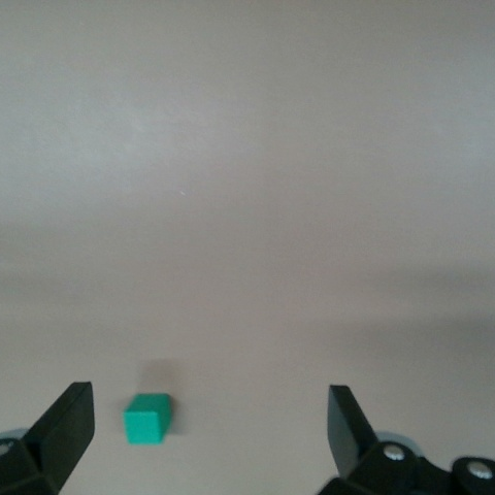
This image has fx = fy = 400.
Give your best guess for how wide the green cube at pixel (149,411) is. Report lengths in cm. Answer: 6.4 cm
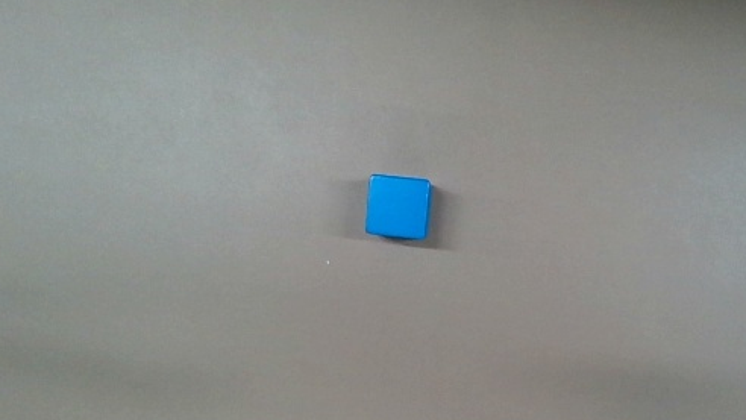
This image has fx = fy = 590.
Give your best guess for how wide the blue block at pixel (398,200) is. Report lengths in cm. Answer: 5.0 cm
